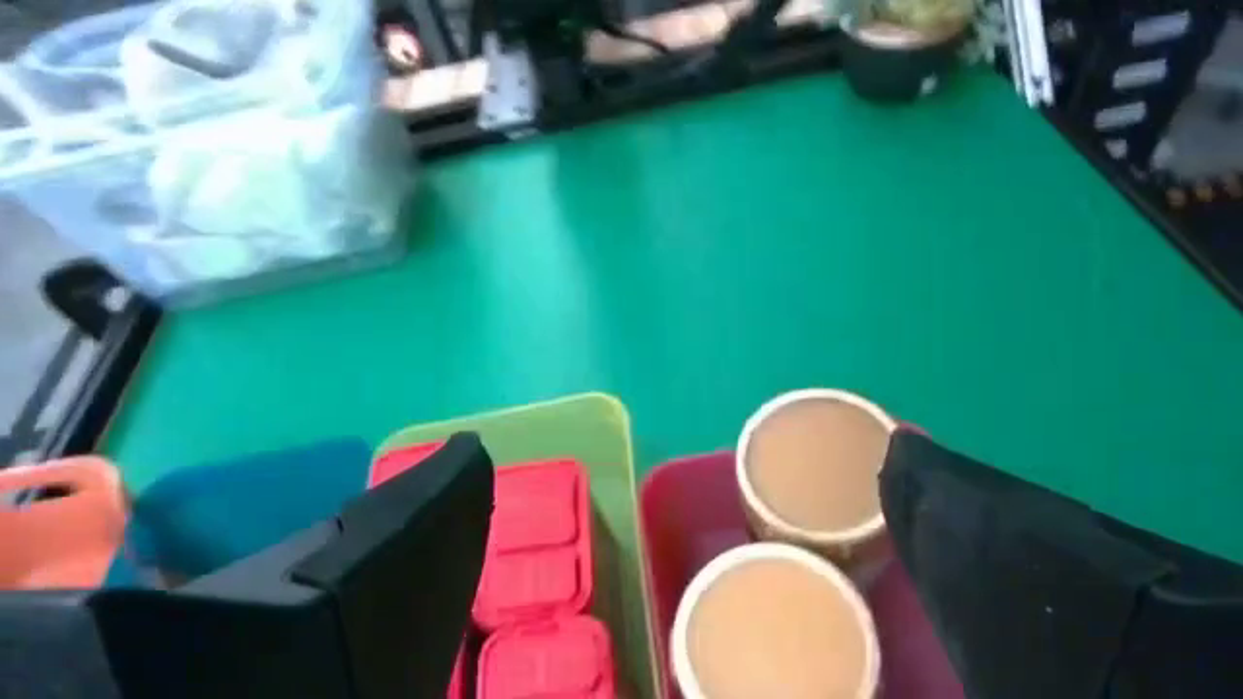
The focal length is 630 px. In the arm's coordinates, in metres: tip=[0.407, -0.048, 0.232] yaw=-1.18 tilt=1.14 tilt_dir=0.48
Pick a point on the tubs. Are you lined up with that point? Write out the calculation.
Tubs: pixel (812, 468)
Where the gripper would land, going straight down: (735, 681)
Offset right in the image ~ 0.037 m
Offset up in the image ~ 0.070 m
Image right, in the arm's axes = (cos(yaw), sin(yaw)) = (cos(-1.18), sin(-1.18)) = (0.381, -0.925)
Image up, in the arm's axes = (-sin(yaw), cos(yaw)) = (0.925, 0.381)
Move = offset right * image right + offset up * image up = 0.037 * (0.381, -0.925) + 0.070 * (0.925, 0.381) = (0.079, -0.008) m
New position = tip + move = (0.407, -0.048) + (0.079, -0.008) = (0.486, -0.056) m
Distance to move = sqrt(0.079**2 + (-0.008)**2) = 0.079 m
Lined up (within 0.02 m)? 0.079 >= 0.02, so no
